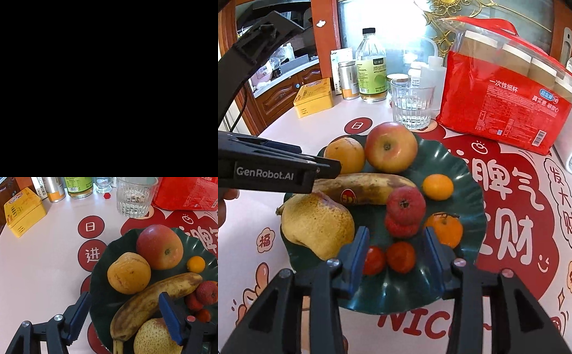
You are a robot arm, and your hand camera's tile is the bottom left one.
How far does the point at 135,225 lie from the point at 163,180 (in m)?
0.121

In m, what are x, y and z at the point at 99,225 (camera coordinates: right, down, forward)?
(-0.020, -0.080, 0.237)

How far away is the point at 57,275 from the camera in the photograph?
19.4cm

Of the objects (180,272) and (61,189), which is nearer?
(180,272)

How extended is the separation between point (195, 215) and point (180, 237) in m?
0.154

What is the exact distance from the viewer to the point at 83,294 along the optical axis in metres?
0.111

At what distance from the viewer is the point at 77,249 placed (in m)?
0.215

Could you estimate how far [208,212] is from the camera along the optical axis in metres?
0.266

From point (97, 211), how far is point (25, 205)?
0.186 m

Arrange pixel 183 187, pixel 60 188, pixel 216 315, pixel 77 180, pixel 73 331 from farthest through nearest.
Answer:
pixel 60 188 → pixel 77 180 → pixel 183 187 → pixel 216 315 → pixel 73 331

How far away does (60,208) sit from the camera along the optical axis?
10.69 inches

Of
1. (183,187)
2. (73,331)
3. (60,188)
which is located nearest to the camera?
(73,331)

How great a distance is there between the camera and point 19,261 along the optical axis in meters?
0.209

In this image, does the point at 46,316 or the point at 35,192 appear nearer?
the point at 46,316

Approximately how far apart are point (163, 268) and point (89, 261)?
0.387 feet

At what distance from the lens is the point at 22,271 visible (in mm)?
199

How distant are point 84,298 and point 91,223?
178 mm

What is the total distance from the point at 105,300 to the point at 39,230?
0.719 feet

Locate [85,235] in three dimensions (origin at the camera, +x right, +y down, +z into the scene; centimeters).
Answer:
(-4.6, -5.6, 22.7)

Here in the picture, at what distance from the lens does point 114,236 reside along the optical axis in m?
0.224

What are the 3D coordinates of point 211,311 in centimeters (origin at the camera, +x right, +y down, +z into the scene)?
(17.3, 8.2, 14.2)

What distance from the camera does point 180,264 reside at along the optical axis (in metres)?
0.184
